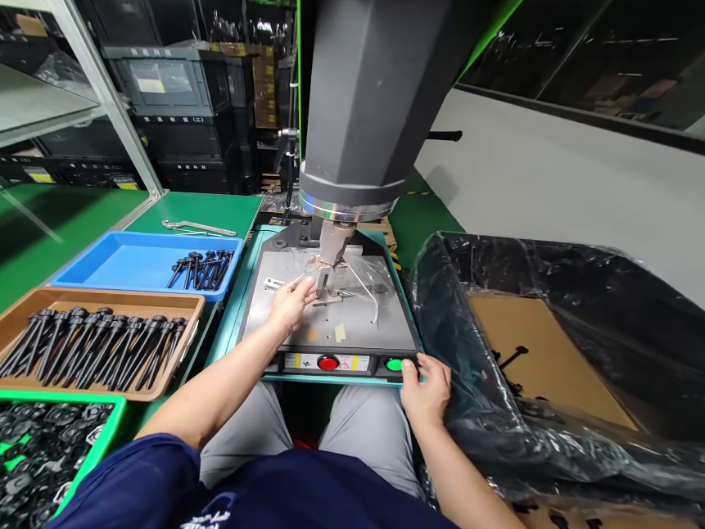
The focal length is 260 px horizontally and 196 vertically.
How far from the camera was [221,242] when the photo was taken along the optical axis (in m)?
0.67

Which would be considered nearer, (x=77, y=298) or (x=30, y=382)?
(x=30, y=382)

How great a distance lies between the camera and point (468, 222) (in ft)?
7.46

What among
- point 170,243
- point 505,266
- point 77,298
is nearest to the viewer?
point 77,298

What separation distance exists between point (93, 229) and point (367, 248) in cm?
148.0

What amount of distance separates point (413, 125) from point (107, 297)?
0.73 metres

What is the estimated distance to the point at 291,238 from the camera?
2.611ft

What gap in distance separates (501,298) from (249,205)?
1.08m

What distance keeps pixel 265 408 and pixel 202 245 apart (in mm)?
556

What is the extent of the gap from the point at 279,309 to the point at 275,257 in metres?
0.33

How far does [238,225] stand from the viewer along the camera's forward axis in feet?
3.32

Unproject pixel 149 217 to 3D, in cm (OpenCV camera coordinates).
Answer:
(-84.1, -26.1, 90.8)

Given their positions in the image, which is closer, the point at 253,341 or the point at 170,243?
the point at 253,341

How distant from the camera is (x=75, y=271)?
1.594 ft

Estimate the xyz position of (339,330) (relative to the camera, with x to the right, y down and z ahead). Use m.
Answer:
(-0.034, 0.190, 0.569)

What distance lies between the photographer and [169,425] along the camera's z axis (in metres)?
0.27

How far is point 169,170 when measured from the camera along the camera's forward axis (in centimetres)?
121.4

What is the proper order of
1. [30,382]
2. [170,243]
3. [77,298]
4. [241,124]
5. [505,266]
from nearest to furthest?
[30,382]
[77,298]
[170,243]
[505,266]
[241,124]

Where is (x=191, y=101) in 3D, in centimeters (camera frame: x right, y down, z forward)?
(-71.4, -96.4, 99.4)

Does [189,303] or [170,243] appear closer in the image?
[189,303]

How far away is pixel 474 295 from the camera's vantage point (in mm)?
1004

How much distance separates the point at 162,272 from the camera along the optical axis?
22.77 inches

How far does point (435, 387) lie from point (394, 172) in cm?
45.0
